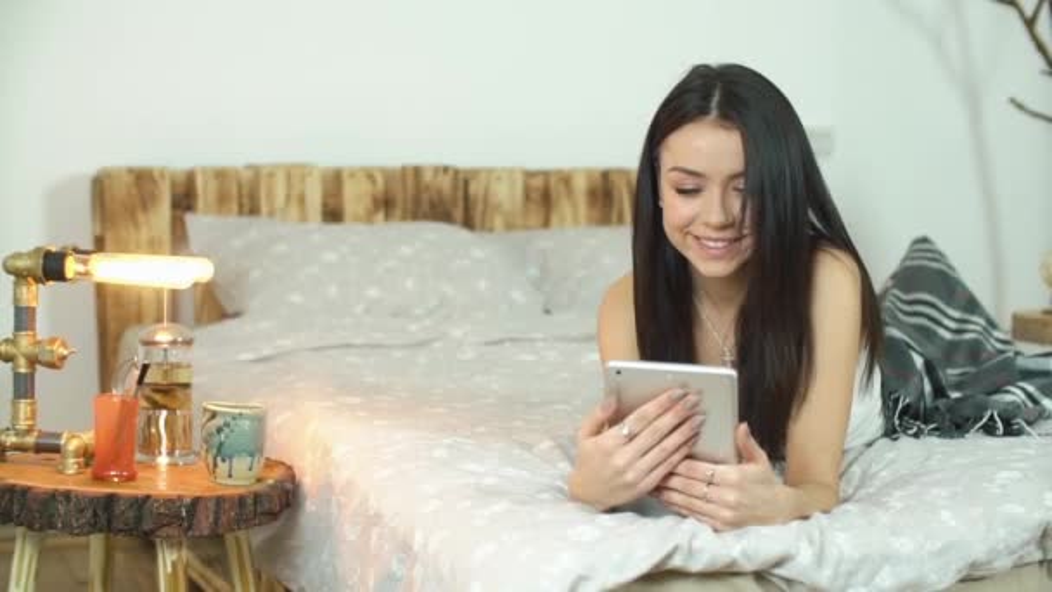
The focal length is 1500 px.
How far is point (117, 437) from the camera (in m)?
2.127
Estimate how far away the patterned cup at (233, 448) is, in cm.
209.6
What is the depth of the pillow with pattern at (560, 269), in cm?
351.4
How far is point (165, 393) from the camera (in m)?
2.271
